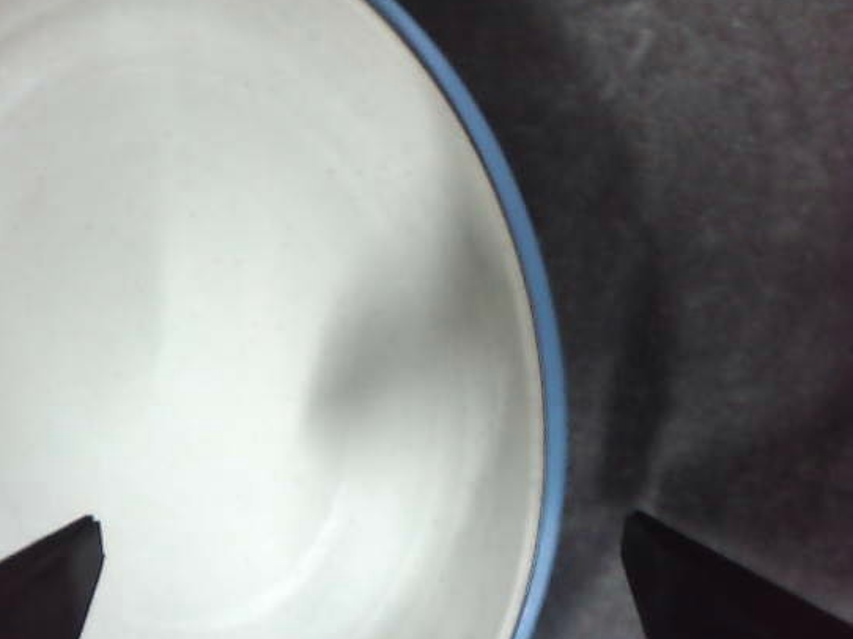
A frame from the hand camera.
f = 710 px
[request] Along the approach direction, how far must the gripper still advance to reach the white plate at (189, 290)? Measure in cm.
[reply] Close to 6.1 centimetres.
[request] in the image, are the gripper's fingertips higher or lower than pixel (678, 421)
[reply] The gripper's fingertips are lower in the image.
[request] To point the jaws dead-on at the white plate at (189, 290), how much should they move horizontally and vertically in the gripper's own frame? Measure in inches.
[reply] It's 1.7 inches left and 1.1 inches up.
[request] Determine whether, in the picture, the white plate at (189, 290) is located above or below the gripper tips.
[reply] In the picture, the white plate at (189, 290) is above the gripper tips.
